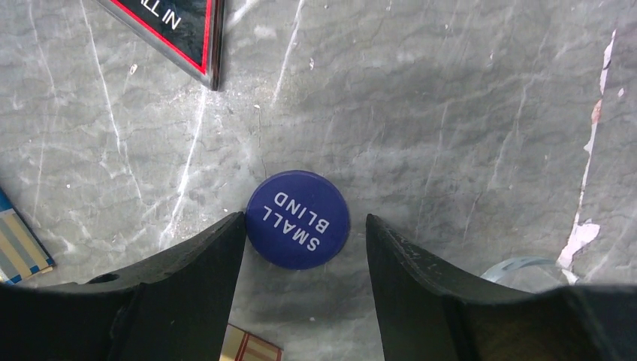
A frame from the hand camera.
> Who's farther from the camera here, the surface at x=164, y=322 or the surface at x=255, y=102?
The surface at x=255, y=102
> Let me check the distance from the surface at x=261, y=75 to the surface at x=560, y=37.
~12.6 centimeters
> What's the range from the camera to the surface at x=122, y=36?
~13.6 centimeters
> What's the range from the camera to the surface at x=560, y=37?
~13.4 centimeters
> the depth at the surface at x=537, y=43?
~13.4 centimeters
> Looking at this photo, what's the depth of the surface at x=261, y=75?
~13.9 centimeters
